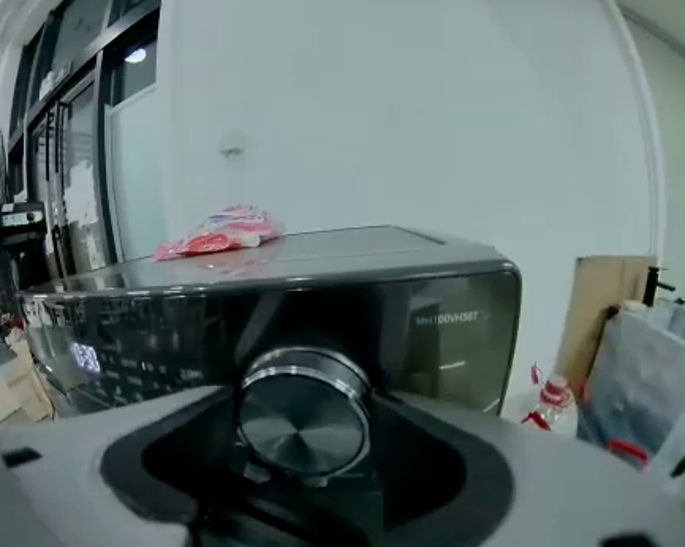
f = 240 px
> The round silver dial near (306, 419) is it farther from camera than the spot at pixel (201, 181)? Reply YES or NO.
NO
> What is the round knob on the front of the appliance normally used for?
It is normally turned to choose a setting or program on the machine.
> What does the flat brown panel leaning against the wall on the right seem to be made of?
It seems to be made of cardboard.
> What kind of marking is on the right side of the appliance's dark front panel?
Small printed letters and numbers
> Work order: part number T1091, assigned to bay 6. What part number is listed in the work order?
The part number listed is T1091.
